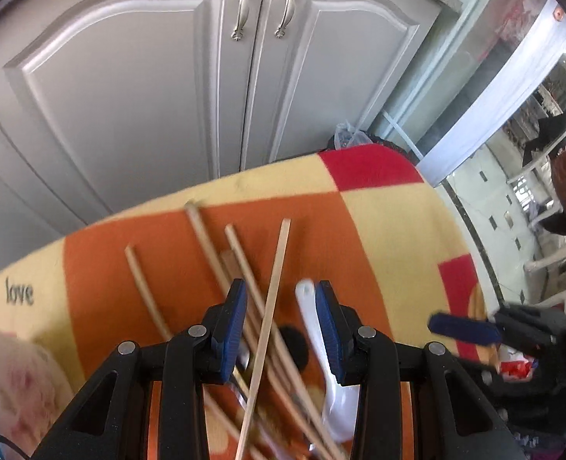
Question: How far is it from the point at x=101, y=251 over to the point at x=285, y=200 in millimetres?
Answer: Approx. 164 millimetres.

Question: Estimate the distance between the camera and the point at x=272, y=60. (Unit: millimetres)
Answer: Approx. 345 millimetres.

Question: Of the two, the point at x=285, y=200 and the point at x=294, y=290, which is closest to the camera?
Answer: The point at x=294, y=290.

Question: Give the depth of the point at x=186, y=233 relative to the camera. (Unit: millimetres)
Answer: Approx. 176 millimetres.

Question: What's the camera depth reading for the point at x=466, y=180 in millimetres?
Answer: Approx. 1150 millimetres.

